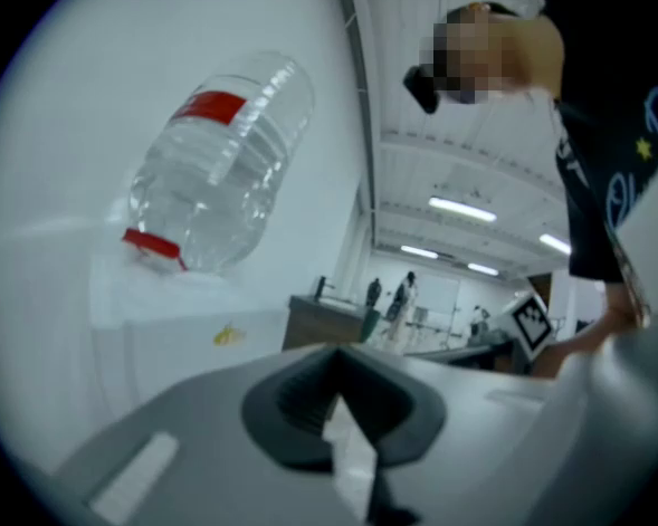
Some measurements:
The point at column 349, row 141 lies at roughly 132.2 cm from the camera.
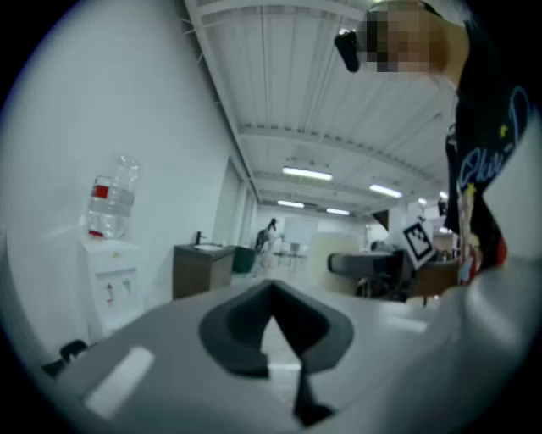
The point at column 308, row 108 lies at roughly 143.7 cm from the camera.
